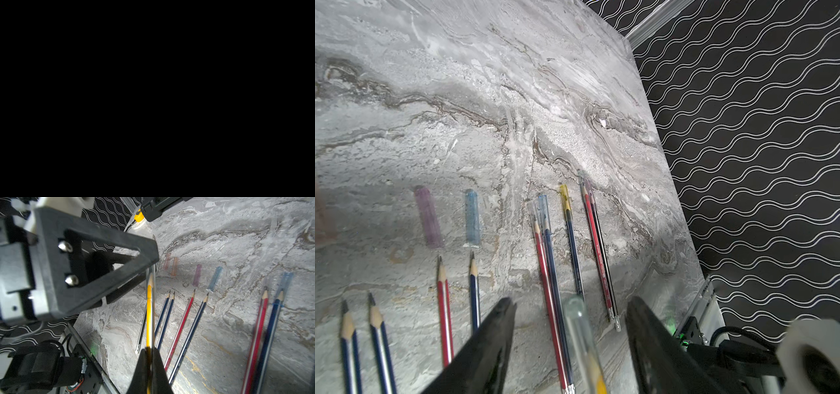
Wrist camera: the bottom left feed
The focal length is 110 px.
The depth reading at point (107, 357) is 11.5 in.
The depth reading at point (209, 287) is 8.3 in.
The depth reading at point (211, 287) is 8.2 in.
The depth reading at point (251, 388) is 5.2 in.
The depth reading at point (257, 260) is 7.2 in.
